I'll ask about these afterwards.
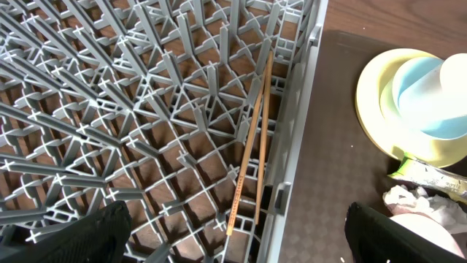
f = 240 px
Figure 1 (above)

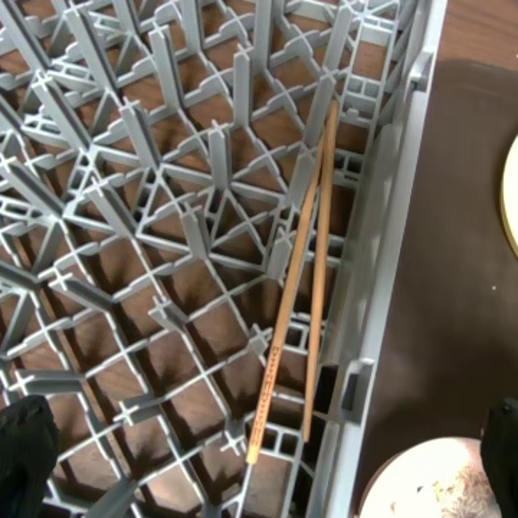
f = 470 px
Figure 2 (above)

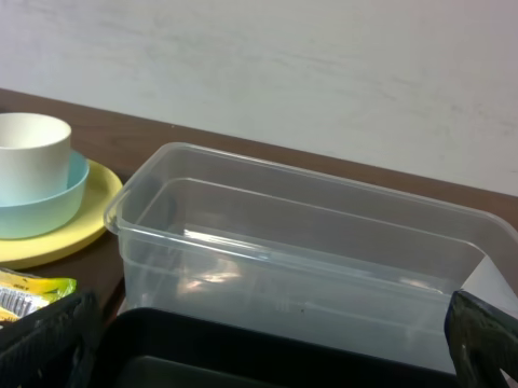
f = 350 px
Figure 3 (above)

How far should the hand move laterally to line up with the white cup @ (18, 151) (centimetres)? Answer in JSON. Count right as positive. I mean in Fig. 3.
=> {"right_cm": -20.3}
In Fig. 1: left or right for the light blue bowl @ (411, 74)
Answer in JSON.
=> {"value": "right"}
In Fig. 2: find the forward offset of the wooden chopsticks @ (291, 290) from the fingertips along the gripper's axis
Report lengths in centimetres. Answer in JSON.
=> {"value_cm": 20.3}
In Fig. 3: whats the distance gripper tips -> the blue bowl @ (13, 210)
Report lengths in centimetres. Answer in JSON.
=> {"value_cm": 28.2}
